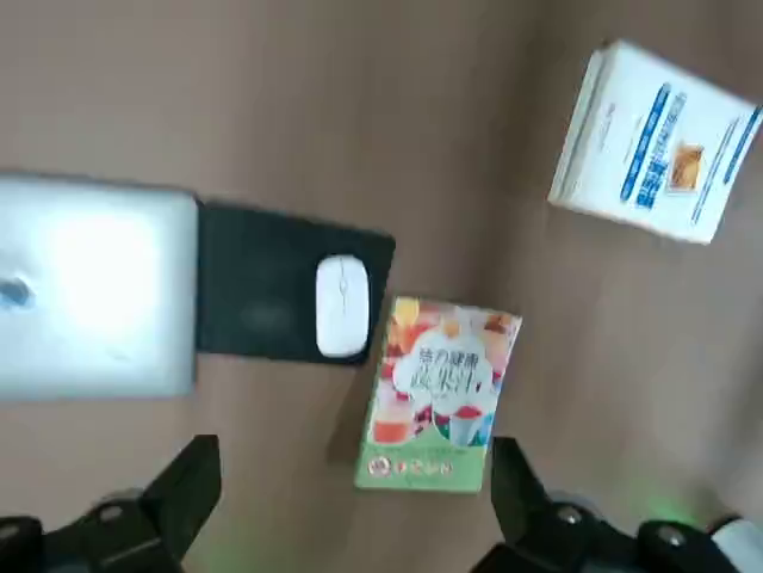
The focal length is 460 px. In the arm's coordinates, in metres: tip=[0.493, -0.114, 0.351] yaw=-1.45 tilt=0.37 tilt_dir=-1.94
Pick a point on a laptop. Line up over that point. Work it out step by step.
Laptop: at (95, 287)
Spot straight below the gripper: (272, 248)
Offset right in the picture ≈ -0.162 m
Offset up in the picture ≈ -0.023 m
Picture right, in the arm's axes = (cos(yaw), sin(yaw)) = (cos(-1.45), sin(-1.45)) = (0.121, -0.993)
Picture up, in the arm's axes = (-sin(yaw), cos(yaw)) = (0.993, 0.121)
Move = offset right · picture right + offset up · picture up = -0.162 · (0.121, -0.993) + (-0.023) · (0.993, 0.121) = (-0.042, 0.158) m
Target = tip + move = (0.493, -0.114) + (-0.042, 0.158) = (0.451, 0.044) m
Length of the move = √((-0.042)² + 0.158²) = 0.163 m
Lined up already (within 0.02 m)? 0.163 ≥ 0.02, so no
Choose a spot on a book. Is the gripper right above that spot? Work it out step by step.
Book: at (439, 394)
Spot straight below the gripper: (272, 248)
Offset right in the picture ≈ 0.188 m
Offset up in the picture ≈ -0.194 m
Picture right, in the arm's axes = (cos(yaw), sin(yaw)) = (cos(-1.45), sin(-1.45)) = (0.121, -0.993)
Picture up, in the arm's axes = (-sin(yaw), cos(yaw)) = (0.993, 0.121)
Move = offset right · picture right + offset up · picture up = 0.188 · (0.121, -0.993) + (-0.194) · (0.993, 0.121) = (-0.170, -0.210) m
Target = tip + move = (0.493, -0.114) + (-0.170, -0.210) = (0.323, -0.324) m
Length of the move = √((-0.170)² + (-0.210)²) = 0.270 m
Lined up (within 0.02 m)? 0.270 ≥ 0.02, so no
